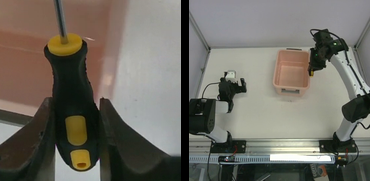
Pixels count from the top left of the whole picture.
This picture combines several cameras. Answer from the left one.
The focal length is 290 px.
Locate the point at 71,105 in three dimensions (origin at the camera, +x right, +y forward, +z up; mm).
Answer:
(-9, 134, -7)

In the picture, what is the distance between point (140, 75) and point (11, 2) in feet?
0.634

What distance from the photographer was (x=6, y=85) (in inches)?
11.43

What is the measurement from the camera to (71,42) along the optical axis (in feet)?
0.442

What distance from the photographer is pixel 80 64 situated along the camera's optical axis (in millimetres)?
131

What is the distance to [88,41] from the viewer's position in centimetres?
36.1

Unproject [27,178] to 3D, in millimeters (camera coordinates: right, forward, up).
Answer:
(-14, 66, -20)

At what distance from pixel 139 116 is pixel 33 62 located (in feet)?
0.556

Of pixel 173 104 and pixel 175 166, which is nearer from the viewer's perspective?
pixel 175 166

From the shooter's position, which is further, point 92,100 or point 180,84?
point 180,84

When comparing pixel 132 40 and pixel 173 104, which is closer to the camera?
pixel 132 40

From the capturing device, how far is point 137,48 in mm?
362

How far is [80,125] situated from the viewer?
5.36 inches

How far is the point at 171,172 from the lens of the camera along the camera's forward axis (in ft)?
0.136

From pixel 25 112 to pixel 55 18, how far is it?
141mm

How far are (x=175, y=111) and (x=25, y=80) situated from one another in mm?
210

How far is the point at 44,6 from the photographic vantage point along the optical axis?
1.152ft
